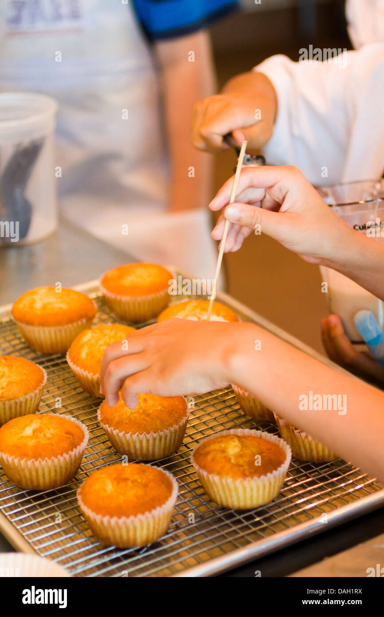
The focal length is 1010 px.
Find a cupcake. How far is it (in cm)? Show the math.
Pixel: (241, 467)
Edge pixels: (194, 467), (288, 466)
Size in pixels = sqrt((288 - 194)^2 + (467 - 466)^2) = 94 px
Real size ≈ 6.9 cm
Distance = focal length * real size / size in pixels = 1010 * 6.9 / 94 = 74.1 cm
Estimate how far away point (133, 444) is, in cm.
78.9
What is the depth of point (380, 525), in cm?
72.9
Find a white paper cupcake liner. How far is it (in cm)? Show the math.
Pixel: (243, 487)
Edge pixels: (204, 489), (288, 466)
Size in pixels = sqrt((288 - 204)^2 + (489 - 466)^2) = 87 px
Real size ≈ 6.3 cm
Distance = focal length * real size / size in pixels = 1010 * 6.3 / 87 = 73.1 cm
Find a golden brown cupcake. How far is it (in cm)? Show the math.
Pixel: (127, 503)
Edge pixels: (80, 508), (175, 498)
Size in pixels = sqrt((175 - 80)^2 + (508 - 498)^2) = 96 px
Real size ≈ 6.7 cm
Distance = focal length * real size / size in pixels = 1010 * 6.7 / 96 = 70.5 cm
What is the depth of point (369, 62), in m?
1.071
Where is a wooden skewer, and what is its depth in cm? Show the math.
Pixel: (226, 227)
Edge pixels: (208, 321), (244, 139)
Size in pixels = sqrt((244 - 208)^2 + (321 - 139)^2) = 186 px
Real size ≈ 14.2 cm
Distance = focal length * real size / size in pixels = 1010 * 14.2 / 186 = 77.1 cm
